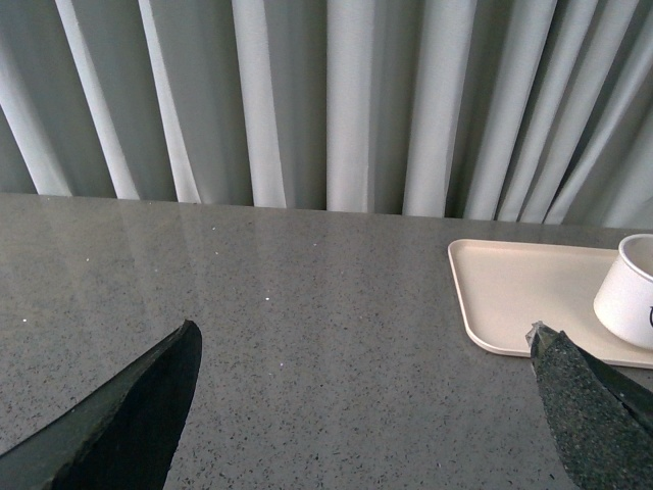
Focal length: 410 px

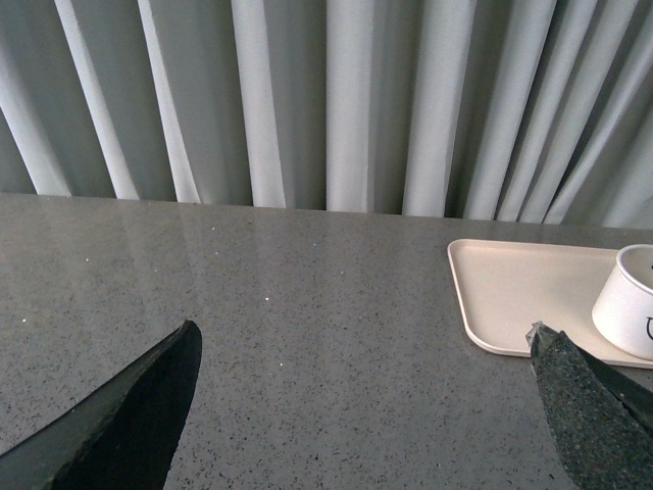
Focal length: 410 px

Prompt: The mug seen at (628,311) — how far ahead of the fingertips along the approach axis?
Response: 230 mm.

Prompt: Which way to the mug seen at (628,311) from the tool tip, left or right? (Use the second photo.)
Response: Easy: right.

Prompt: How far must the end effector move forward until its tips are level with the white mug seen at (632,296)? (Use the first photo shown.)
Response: Close to 230 mm.

